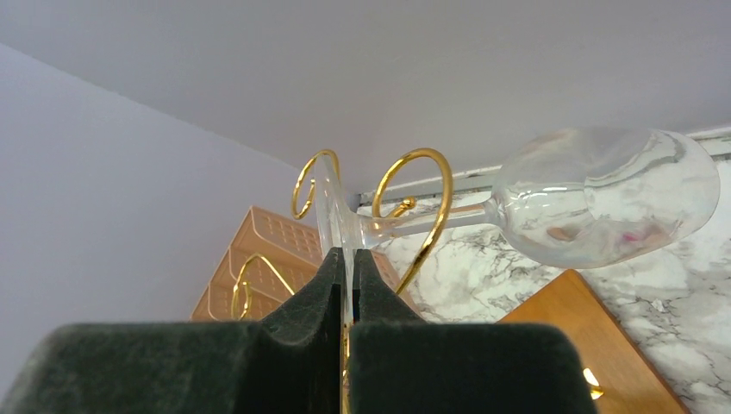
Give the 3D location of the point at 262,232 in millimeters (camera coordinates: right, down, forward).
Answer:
(-154, 34, 547)

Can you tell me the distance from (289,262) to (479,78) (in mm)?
418

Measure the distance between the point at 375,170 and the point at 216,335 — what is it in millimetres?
708

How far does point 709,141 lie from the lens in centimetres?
37.2

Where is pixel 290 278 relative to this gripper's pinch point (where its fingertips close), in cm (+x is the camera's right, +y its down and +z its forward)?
(-12.7, 10.0, 49.7)

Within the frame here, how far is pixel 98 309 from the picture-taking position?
24.38 inches

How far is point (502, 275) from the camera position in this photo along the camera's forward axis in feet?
1.649

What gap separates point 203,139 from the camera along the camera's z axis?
735 millimetres

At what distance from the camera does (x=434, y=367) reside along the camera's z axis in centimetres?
3.1

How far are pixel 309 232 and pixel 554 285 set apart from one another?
0.361m

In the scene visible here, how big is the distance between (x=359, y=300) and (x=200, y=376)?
0.204ft

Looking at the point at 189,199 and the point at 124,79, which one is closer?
the point at 124,79

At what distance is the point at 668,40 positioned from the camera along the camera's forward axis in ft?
0.949

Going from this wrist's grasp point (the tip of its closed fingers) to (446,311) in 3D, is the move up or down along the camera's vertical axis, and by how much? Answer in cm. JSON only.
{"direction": "down", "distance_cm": 13.4}

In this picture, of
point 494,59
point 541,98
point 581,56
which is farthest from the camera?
point 541,98

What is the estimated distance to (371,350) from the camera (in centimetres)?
3.2

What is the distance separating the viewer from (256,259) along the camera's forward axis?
61.5cm

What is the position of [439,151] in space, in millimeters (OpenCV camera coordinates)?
(112, -91, 584)

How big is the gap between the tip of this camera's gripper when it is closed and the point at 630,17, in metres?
0.288

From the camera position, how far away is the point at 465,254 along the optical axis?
567 mm

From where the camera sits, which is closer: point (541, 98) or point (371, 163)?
point (541, 98)

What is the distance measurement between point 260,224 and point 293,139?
19.4cm

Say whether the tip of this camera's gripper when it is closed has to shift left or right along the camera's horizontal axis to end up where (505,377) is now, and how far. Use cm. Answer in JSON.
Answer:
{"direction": "right", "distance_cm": 1.7}

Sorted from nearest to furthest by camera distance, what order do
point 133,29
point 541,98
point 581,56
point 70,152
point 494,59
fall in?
1. point 581,56
2. point 494,59
3. point 541,98
4. point 133,29
5. point 70,152

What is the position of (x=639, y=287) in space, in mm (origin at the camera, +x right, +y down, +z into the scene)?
(273, 79, 372)

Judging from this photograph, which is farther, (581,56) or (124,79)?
(124,79)

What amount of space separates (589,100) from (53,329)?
0.812 meters
